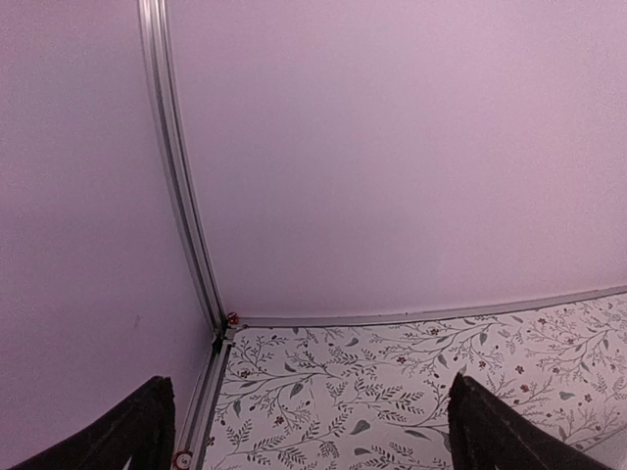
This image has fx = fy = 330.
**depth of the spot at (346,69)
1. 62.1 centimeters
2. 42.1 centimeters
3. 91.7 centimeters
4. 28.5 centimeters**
2.

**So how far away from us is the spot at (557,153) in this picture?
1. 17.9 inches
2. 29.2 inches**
1.

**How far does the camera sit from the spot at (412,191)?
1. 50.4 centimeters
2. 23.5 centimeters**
1.

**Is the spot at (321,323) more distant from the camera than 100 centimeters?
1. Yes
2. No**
2.

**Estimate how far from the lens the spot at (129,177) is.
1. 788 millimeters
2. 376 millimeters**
2.

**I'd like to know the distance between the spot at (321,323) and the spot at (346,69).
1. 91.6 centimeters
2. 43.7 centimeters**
2.

